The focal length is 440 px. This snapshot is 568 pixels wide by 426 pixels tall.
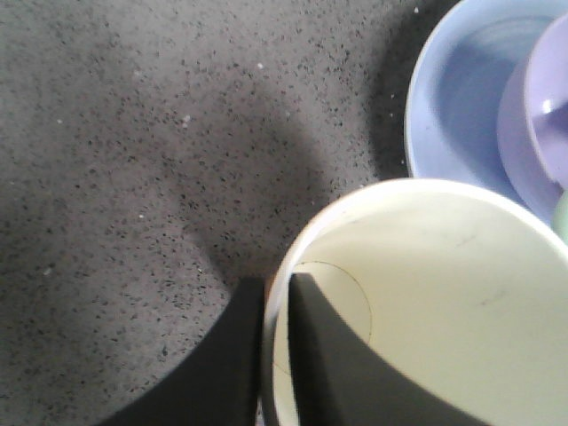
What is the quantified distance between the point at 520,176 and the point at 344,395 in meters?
0.184

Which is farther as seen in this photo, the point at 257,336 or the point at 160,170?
the point at 160,170

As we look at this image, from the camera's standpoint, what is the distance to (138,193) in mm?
230

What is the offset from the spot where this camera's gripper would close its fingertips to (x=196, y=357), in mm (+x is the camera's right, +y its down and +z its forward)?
(-14, -1, -41)

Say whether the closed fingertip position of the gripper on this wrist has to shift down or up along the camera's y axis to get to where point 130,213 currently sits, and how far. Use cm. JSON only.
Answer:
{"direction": "up", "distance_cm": 2.1}

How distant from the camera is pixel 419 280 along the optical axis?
16.1 centimetres

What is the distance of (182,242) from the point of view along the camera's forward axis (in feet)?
0.745

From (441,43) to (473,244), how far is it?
0.156 meters

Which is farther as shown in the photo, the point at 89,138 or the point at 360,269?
the point at 89,138

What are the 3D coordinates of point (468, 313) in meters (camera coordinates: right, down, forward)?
(0.064, 0.039, 0.147)

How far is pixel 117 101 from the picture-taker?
240 millimetres

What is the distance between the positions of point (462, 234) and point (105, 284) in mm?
166

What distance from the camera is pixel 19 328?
20.8 cm

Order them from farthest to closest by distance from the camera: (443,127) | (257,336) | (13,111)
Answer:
(443,127) > (13,111) > (257,336)

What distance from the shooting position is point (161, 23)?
0.254 m

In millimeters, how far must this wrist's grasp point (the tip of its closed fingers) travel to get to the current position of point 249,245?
112

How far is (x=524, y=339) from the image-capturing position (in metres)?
0.130

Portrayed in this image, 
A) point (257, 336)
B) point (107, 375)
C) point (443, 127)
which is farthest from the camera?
point (443, 127)

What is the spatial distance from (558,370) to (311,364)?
80mm

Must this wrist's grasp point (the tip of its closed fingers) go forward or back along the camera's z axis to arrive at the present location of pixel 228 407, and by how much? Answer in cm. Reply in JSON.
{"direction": "back", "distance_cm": 5.4}

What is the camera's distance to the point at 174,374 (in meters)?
0.074

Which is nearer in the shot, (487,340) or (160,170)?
(487,340)

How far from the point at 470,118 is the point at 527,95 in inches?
2.25

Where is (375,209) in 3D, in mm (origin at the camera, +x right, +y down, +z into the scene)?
(32, 4, 136)

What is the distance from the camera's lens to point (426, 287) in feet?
0.526

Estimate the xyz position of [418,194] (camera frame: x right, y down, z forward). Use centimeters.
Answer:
(4.2, 0.0, 12.6)

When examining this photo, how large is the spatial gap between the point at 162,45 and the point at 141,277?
13.1 centimetres
